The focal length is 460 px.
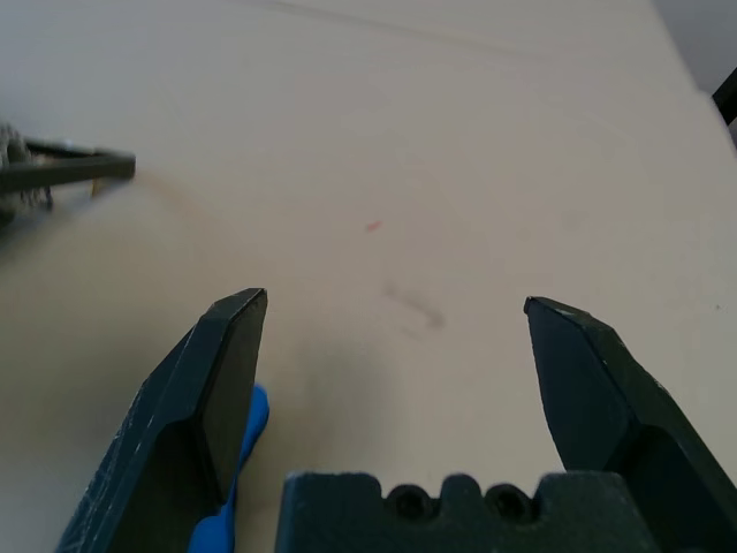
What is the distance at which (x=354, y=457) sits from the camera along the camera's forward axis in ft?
0.57

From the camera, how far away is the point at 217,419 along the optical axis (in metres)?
0.08

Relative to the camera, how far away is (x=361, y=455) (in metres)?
0.18

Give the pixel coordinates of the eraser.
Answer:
[211, 535]

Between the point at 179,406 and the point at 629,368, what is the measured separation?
0.08m

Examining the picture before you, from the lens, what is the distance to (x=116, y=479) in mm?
63

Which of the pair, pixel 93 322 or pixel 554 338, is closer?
pixel 554 338

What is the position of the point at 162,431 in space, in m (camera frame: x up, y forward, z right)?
(-0.024, 0.070, -0.031)

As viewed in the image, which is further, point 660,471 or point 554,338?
point 554,338

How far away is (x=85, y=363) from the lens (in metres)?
0.19

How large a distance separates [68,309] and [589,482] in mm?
213

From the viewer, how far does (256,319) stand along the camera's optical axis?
113mm

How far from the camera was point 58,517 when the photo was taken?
15.7cm

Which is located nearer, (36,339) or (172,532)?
(172,532)

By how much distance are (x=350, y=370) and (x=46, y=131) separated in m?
0.23

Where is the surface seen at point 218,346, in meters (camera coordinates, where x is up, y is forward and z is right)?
(-0.014, 0.088, -0.028)

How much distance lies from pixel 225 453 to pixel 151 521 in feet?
0.07

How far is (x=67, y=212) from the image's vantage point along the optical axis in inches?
9.09
